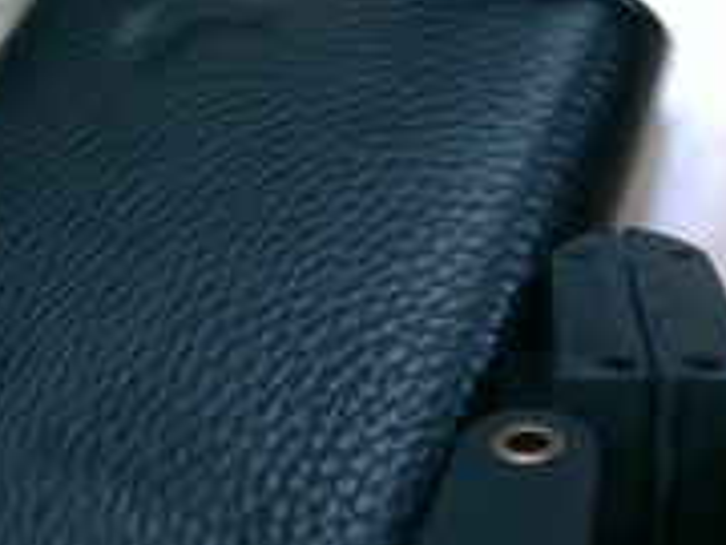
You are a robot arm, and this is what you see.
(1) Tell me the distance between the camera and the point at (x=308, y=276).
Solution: About 11.4 centimetres.
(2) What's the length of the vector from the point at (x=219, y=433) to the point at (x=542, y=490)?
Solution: 5.4 centimetres or so.
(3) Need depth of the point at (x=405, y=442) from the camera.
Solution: Somewhere near 8.9 centimetres.
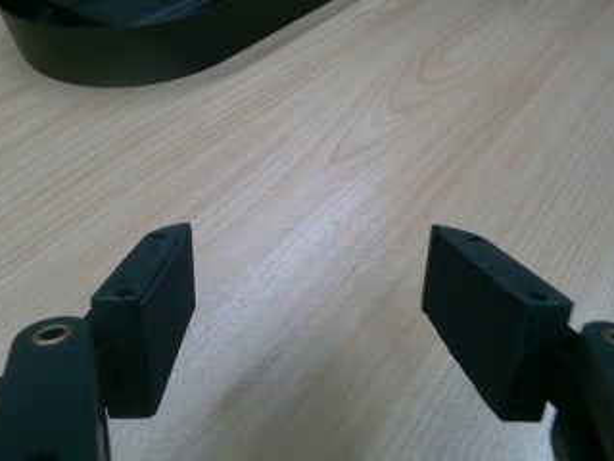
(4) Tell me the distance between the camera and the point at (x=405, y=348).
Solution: About 13.0 centimetres.
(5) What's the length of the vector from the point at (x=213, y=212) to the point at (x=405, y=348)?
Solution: 8.5 centimetres or so.
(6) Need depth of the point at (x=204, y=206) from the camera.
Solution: Somewhere near 16.2 centimetres.
